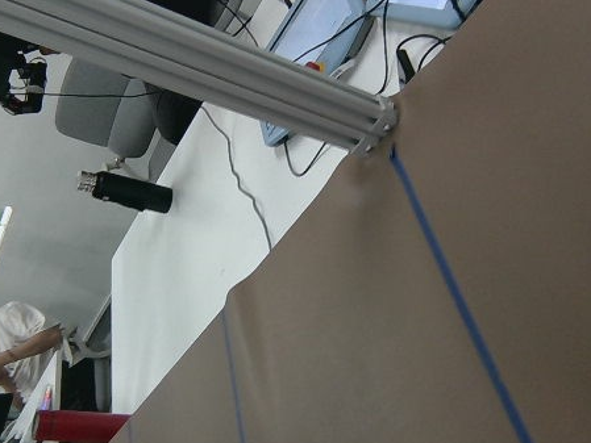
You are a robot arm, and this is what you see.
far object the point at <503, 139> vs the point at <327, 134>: point at <327, 134>
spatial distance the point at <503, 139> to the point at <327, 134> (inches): 7
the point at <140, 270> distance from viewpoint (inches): 63
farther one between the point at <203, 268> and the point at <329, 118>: point at <203, 268>
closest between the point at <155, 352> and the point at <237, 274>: point at <237, 274>
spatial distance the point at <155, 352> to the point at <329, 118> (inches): 37
